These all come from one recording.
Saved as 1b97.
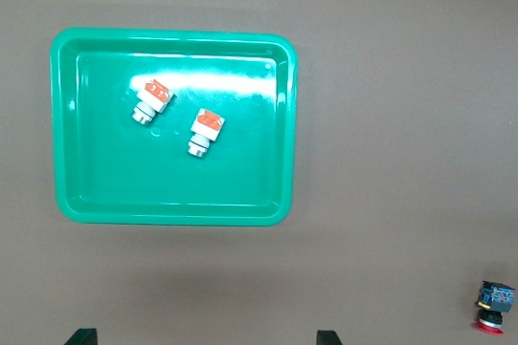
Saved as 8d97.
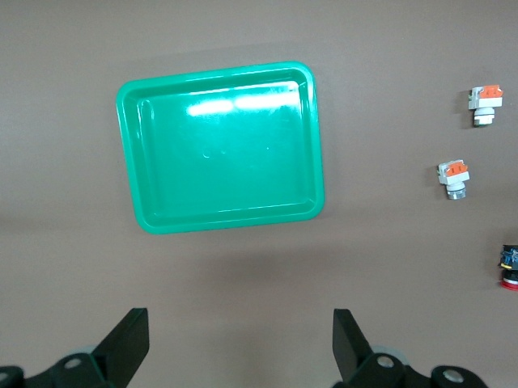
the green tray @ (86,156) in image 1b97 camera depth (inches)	21.4
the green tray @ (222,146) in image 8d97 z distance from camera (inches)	21.9
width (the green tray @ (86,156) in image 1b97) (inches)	13.2
